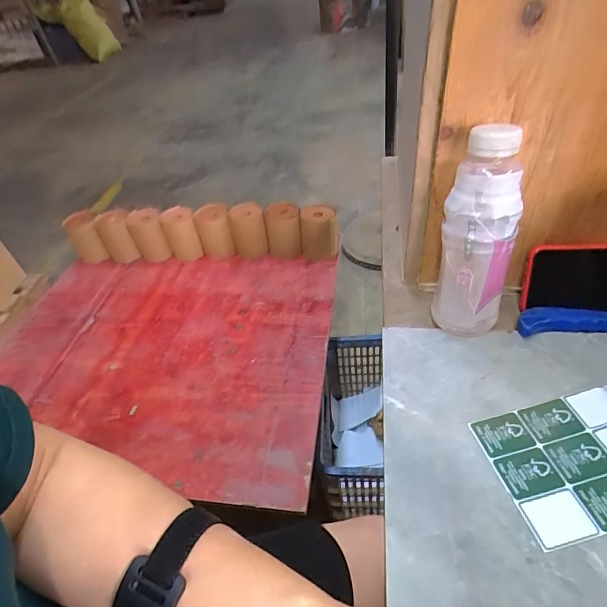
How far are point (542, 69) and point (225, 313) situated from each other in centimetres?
67.8

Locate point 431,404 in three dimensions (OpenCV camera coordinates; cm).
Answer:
(11.6, 9.3, 36.8)

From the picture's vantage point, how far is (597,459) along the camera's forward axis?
31.7 centimetres

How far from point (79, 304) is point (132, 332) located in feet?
0.698

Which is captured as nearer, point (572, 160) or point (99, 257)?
point (572, 160)

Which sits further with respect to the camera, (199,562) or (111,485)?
(111,485)

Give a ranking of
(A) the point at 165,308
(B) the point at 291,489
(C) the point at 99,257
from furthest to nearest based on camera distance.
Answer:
(C) the point at 99,257 > (A) the point at 165,308 > (B) the point at 291,489

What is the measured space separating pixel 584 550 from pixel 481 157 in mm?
300

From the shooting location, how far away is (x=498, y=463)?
0.325m

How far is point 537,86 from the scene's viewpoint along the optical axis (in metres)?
0.332

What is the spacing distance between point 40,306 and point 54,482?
2.774 ft

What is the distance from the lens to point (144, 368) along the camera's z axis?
0.769 metres

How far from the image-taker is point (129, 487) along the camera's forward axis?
25.9cm

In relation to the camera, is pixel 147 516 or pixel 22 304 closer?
pixel 147 516

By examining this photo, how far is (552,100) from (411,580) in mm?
385

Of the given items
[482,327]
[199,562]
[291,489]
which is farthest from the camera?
[291,489]

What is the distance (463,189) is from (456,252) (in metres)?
0.058

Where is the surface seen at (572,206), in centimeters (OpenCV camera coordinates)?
(26.5, -9.5, 39.7)

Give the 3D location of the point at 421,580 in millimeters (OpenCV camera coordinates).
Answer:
(79, 186, 270)

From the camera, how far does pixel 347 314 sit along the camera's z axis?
1.305 m

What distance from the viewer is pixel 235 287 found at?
91.6 centimetres

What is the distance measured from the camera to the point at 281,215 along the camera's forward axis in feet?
3.032

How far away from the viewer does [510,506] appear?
30.0 centimetres
